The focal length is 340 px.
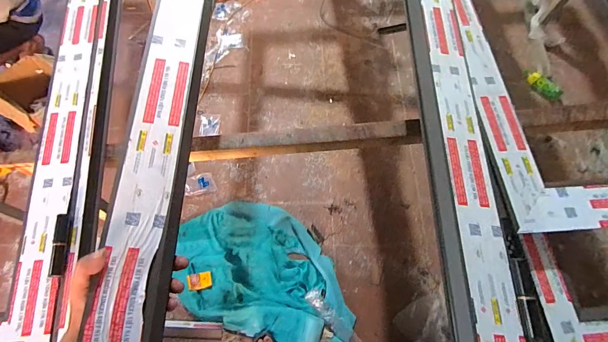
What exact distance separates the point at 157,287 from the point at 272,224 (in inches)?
42.25

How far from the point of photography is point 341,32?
197.1 cm

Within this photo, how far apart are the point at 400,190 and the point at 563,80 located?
1.20 meters

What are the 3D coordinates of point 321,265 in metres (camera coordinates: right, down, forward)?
(0.068, 0.395, 1.409)

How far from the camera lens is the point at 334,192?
5.203 ft

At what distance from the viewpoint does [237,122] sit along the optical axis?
5.531ft

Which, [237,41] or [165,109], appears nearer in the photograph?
[165,109]

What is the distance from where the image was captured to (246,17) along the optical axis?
6.495ft

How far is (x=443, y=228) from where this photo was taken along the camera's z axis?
0.54 meters

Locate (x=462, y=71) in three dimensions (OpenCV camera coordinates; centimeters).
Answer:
(29.3, -18.6, 66.3)

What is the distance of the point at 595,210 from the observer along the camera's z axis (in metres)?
0.62

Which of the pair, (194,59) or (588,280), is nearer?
(194,59)

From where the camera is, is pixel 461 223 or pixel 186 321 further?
pixel 186 321

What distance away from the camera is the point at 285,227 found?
1.47 meters

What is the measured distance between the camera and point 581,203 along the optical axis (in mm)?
625

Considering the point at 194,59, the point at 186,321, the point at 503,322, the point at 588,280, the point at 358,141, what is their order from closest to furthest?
the point at 503,322, the point at 194,59, the point at 358,141, the point at 186,321, the point at 588,280

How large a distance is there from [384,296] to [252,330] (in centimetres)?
55.7

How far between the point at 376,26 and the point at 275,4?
2.008ft

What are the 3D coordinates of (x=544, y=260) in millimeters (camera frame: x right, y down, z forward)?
(414, 157, 624)

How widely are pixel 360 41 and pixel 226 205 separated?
1204 mm

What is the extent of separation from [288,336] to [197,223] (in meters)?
0.59

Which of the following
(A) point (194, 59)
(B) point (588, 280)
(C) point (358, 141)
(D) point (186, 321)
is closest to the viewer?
(A) point (194, 59)

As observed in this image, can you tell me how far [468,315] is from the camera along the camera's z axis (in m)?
0.49
